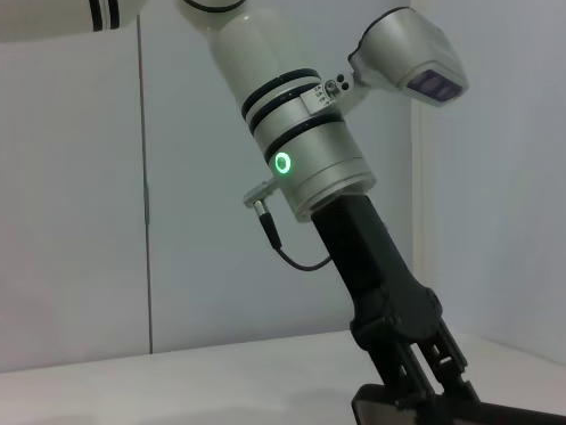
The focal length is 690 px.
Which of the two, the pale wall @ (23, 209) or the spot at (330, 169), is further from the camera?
The pale wall @ (23, 209) lies farther out.

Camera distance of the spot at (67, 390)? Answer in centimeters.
Maybe 64.2 cm.

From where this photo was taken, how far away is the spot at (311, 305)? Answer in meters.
0.843 m or so.

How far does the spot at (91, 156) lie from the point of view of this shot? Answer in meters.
The camera is 0.704 m from the spot at (91, 156).

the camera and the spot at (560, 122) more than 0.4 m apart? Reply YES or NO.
YES

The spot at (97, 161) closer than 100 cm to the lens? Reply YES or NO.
YES

